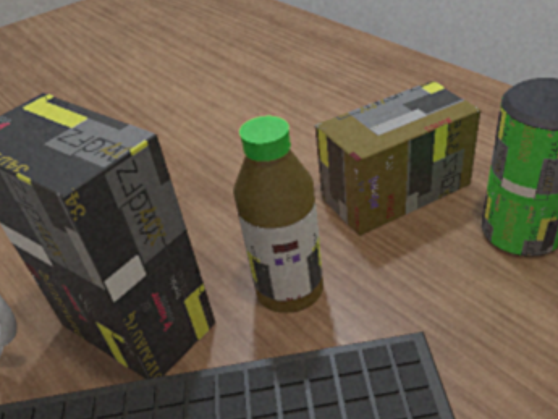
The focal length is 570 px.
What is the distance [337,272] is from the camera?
1.466 ft

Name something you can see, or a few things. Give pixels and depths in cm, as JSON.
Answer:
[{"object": "box", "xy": [397, 154], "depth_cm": 44.3}, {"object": "can", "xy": [539, 164], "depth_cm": 37.7}, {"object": "bottle", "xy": [279, 219], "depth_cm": 36.3}]

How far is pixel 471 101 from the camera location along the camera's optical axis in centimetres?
61.9

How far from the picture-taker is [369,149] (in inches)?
17.12

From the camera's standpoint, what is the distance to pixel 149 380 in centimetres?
37.4

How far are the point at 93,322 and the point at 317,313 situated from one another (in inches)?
6.09

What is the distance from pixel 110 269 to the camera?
32.3 cm

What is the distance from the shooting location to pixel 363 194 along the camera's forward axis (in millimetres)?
449

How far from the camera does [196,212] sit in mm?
526

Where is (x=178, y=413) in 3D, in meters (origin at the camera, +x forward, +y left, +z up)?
(0.349, 0.061, -0.125)

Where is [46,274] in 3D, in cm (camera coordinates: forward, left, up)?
(38.2, 15.0, -4.3)

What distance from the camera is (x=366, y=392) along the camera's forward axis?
34.3 centimetres

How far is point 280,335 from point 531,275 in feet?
0.640
